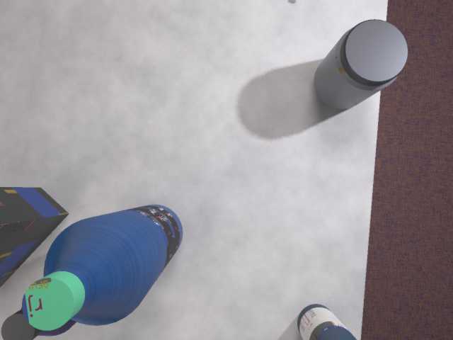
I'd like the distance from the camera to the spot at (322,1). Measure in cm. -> 53 cm
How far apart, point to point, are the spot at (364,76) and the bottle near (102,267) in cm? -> 36 cm
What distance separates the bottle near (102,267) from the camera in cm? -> 23 cm
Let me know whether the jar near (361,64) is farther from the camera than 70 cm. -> no
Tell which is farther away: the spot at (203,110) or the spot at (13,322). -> the spot at (203,110)
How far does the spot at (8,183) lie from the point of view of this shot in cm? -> 50 cm
